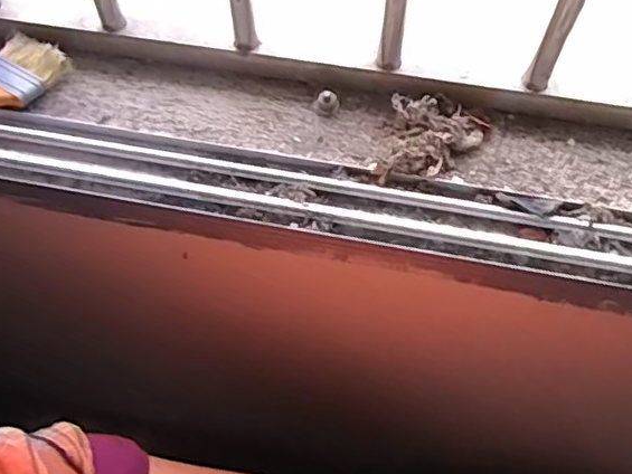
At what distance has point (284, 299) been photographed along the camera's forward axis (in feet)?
3.809

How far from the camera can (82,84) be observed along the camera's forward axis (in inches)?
19.72

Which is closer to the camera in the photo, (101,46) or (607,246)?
(607,246)

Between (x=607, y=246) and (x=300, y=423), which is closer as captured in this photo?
(x=607, y=246)

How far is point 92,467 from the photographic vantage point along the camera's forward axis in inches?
14.81

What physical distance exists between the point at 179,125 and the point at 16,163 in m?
0.120

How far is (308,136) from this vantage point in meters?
0.480

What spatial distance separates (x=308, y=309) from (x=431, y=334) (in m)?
0.248

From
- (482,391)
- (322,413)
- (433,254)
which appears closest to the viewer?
(433,254)

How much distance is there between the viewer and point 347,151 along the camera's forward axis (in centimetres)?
47.5

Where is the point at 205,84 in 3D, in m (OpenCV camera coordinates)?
(-0.090, -0.125, 0.508)

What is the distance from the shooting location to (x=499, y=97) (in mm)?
481

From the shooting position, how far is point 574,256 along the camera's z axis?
0.425m

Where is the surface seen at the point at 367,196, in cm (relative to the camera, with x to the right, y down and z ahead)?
(3.6, -3.0, 44.8)

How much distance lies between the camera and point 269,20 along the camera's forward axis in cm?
200.5

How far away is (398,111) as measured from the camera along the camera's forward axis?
0.478 metres

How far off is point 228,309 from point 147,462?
77.6 centimetres

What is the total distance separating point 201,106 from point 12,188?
0.150 m

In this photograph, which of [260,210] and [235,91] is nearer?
[260,210]

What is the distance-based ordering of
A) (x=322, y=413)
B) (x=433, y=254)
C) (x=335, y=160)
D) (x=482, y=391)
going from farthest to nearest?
(x=322, y=413) → (x=482, y=391) → (x=335, y=160) → (x=433, y=254)

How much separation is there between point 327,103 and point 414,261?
14.4cm

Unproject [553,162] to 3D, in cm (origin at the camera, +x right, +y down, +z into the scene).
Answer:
(17.5, -5.6, 47.3)

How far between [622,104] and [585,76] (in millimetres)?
33
